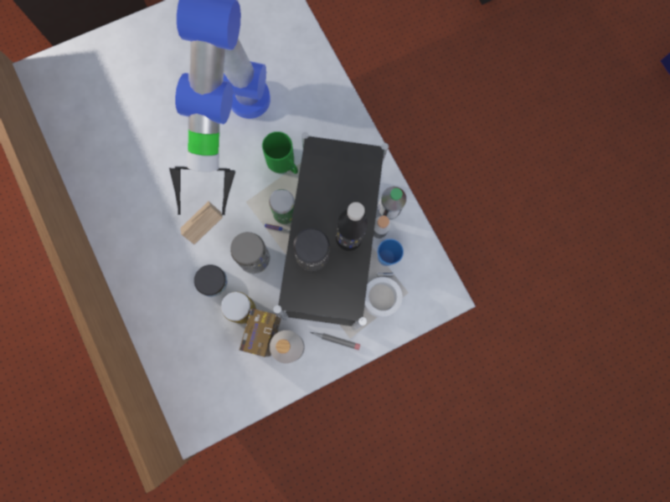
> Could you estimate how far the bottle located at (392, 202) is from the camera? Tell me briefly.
Around 1.33 m.
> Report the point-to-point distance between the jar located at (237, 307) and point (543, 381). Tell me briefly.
I'd say 1.41 m.
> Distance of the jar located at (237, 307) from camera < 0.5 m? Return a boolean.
False
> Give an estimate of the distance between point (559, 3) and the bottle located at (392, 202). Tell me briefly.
Close to 1.75 m.
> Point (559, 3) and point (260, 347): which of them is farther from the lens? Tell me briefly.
My answer is point (559, 3).
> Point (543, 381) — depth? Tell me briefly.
Maybe 2.07 m.
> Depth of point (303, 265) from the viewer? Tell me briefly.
1.08 m from the camera.
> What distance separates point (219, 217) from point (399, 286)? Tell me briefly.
It comes to 0.50 m.
